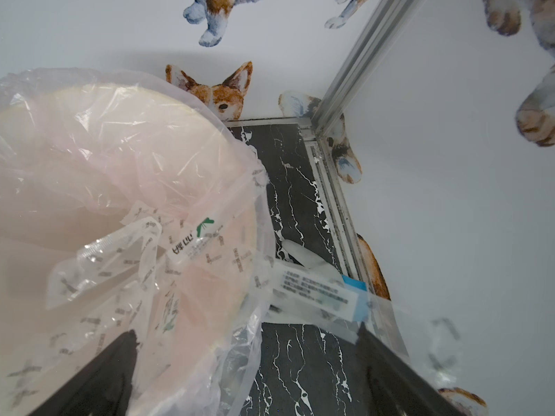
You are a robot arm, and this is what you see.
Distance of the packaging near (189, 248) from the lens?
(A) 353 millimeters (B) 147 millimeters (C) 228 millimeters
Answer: B
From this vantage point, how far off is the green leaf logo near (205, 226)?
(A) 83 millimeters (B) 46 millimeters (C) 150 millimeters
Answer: C
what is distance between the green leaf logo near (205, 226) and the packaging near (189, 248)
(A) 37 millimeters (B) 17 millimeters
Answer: B
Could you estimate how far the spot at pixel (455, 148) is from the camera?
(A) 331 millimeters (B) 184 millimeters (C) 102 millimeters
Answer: A
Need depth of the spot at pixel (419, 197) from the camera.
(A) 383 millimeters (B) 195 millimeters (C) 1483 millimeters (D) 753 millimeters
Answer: A
